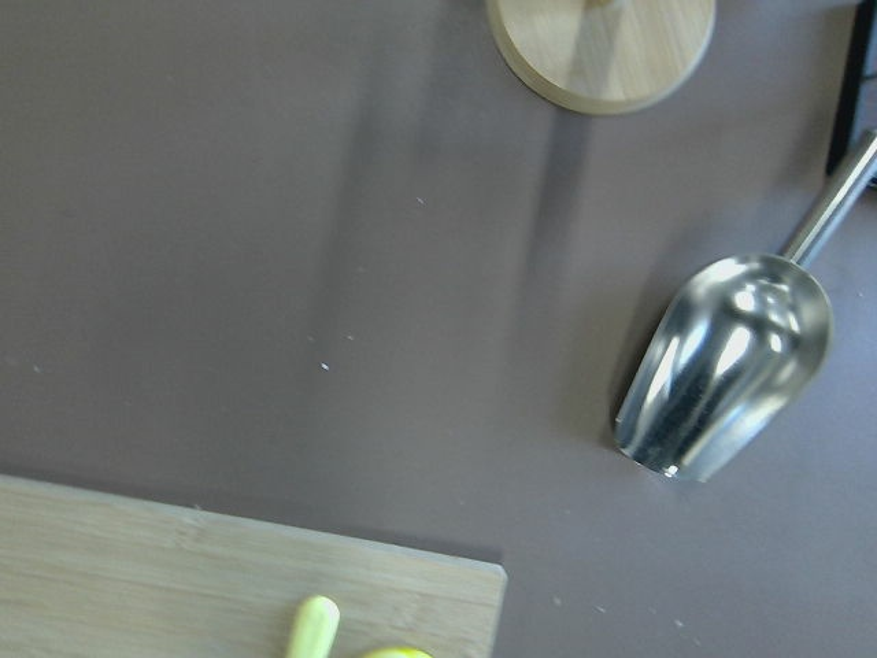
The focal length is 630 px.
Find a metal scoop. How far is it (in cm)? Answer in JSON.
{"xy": [742, 339], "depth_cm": 38.8}
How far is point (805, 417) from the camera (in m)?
0.41
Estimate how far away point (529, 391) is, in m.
0.40
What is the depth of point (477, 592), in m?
0.38
